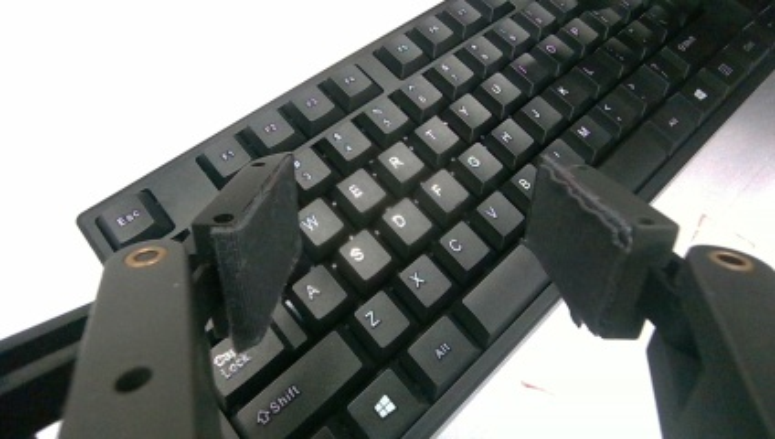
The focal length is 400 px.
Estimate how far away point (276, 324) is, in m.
0.122
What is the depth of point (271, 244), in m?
0.092
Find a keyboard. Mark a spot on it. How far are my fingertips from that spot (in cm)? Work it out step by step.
Where the fingertips would meet: at (405, 202), depth ~ 10.8 cm
Keyboard: at (412, 165), depth ~ 14.6 cm
Ahead = object depth - fingertip depth = 14.6 - 10.8 = 3.8 cm
Right of the fingertips ~ 0.4 cm
Down from the fingertips ~ -1.5 cm
Total distance = sqrt(ahead**2 + right**2 + down**2) = sqrt(3.8**2 + 0.4**2 + (-1.5)**2) = 4.1 cm
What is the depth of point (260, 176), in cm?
9.4
